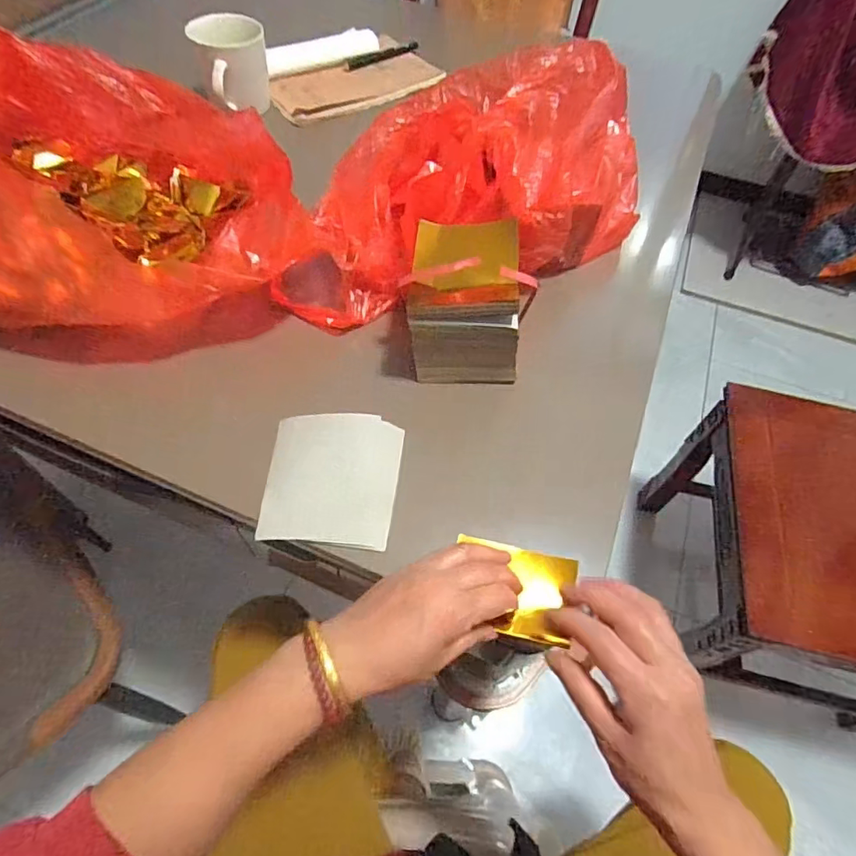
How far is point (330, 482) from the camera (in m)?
0.41
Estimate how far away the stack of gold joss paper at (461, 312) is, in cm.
44.8
